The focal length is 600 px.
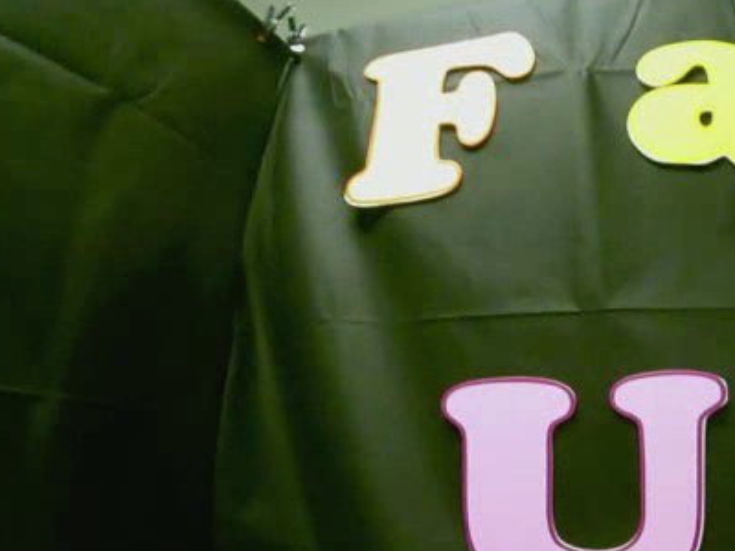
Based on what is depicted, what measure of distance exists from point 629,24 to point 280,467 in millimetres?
848

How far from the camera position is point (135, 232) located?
0.644 m

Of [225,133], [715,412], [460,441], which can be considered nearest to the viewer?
[715,412]

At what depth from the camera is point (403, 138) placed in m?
0.788

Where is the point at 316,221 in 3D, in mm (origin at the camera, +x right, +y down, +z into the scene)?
(-72, -85, 800)

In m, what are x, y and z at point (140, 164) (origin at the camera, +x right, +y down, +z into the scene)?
(-0.278, -0.152, 0.654)

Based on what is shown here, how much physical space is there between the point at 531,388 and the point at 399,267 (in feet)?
0.776

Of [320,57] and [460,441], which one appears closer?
[460,441]

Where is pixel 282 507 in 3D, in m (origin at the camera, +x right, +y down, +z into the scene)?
(-0.125, 0.334, 0.698)

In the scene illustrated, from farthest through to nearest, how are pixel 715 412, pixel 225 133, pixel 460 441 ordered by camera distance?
1. pixel 225 133
2. pixel 460 441
3. pixel 715 412

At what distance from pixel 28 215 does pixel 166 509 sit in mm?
407

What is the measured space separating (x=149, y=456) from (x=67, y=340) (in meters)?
0.187

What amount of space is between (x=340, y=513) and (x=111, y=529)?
0.282 meters

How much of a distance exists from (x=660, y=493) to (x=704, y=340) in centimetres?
19.2

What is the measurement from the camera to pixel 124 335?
0.614m

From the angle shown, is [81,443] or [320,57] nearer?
[81,443]

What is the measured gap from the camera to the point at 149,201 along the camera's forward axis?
66.6 cm

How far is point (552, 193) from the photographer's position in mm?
666

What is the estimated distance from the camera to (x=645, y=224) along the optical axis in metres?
0.603

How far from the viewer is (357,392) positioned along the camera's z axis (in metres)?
0.691

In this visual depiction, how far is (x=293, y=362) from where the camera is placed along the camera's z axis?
74.7 centimetres

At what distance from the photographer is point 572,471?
21.66 inches

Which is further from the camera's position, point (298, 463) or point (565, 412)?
point (298, 463)
